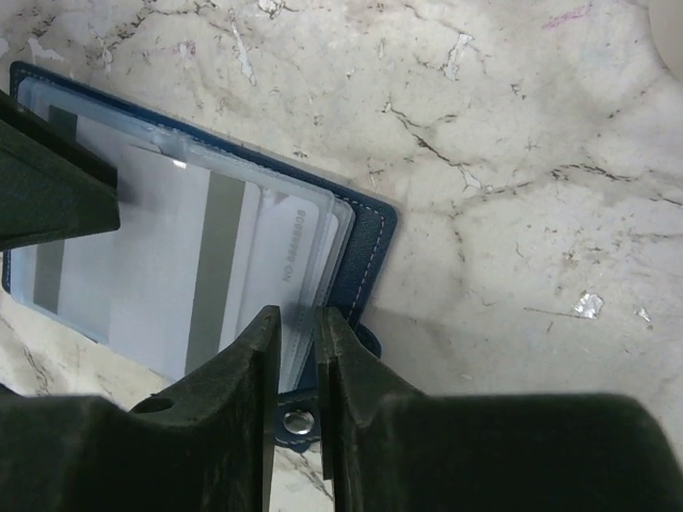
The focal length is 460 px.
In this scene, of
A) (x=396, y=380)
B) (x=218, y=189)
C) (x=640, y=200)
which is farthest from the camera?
(x=218, y=189)

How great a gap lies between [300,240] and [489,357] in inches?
2.79

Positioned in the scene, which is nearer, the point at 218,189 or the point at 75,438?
the point at 75,438

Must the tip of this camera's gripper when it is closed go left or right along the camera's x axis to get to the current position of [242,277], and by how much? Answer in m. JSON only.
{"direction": "left", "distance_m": 0.021}

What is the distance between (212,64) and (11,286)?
141mm

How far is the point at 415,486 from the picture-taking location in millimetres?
33

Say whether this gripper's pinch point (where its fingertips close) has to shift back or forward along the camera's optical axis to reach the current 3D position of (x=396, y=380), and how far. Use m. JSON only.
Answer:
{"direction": "back", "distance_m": 0.062}

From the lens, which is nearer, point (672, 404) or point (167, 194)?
point (672, 404)

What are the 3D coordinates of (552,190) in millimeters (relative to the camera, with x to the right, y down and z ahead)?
(58, -18, 130)

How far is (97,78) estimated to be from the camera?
166mm

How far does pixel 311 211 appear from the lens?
0.15 metres

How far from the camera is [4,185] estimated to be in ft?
0.42

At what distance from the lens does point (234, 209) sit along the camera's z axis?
15.3cm

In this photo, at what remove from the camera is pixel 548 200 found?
0.13 m

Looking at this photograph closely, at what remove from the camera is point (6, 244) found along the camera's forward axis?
134 mm

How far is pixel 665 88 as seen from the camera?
0.379 feet

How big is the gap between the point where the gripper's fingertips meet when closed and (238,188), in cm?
4.6

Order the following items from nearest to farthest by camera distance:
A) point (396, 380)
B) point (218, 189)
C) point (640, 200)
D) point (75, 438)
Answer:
point (75, 438)
point (396, 380)
point (640, 200)
point (218, 189)

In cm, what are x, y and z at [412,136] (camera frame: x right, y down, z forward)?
(2.1, -3.5, 13.7)

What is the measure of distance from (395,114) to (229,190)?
0.06 metres

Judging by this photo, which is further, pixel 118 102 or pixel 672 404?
pixel 118 102

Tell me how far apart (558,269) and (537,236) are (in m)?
0.01

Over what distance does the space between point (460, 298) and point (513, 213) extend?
0.03 meters

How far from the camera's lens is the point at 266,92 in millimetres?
147

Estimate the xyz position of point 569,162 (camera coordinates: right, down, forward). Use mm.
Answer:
(61, -25, 126)

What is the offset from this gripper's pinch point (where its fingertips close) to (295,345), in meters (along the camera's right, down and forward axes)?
(-0.002, 0.011, 0.011)

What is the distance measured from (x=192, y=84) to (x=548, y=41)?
109mm
